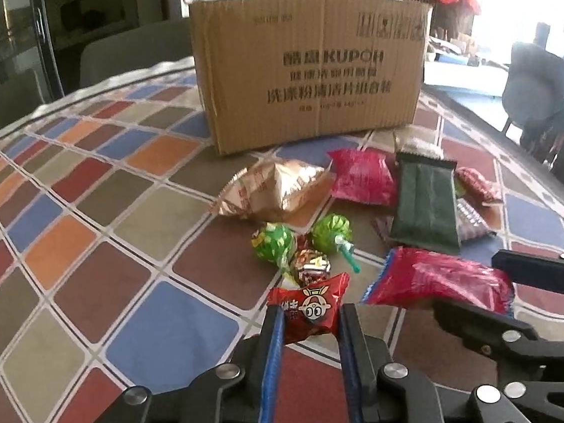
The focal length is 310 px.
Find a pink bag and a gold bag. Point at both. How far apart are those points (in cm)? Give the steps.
Pink bag: at (362, 176), depth ≈ 22.6 cm
Gold bag: at (274, 191), depth ≈ 19.7 cm
Offset across the image ≈ 6.4 cm
Depth offset = 22.6 − 19.7 = 2.9 cm
Straight-line distance = √(offset across the image² + depth offset²) = √(6.4² + 2.9²) = 7.0 cm
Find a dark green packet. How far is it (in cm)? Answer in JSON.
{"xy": [424, 206], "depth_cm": 20.7}
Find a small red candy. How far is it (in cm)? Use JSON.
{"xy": [312, 308], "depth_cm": 11.6}
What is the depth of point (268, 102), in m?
0.256
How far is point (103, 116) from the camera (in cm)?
39.2
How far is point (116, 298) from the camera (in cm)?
17.5
